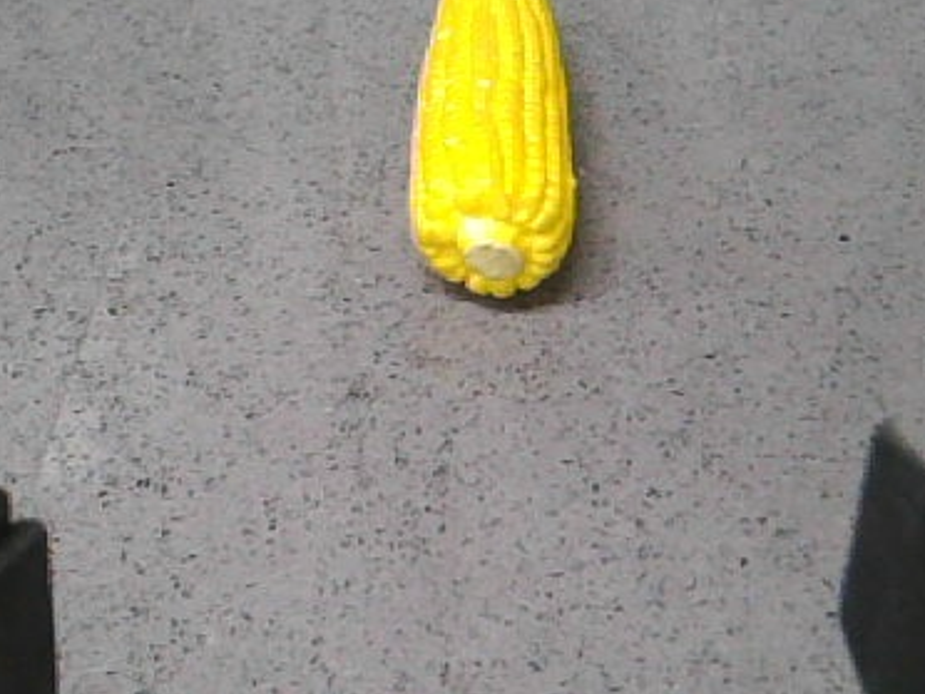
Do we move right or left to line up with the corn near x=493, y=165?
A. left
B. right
B.
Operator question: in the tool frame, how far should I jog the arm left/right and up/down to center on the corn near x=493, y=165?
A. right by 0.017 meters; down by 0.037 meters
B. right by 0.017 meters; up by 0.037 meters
A.
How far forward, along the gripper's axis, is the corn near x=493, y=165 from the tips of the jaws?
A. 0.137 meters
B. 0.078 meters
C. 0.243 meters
C.
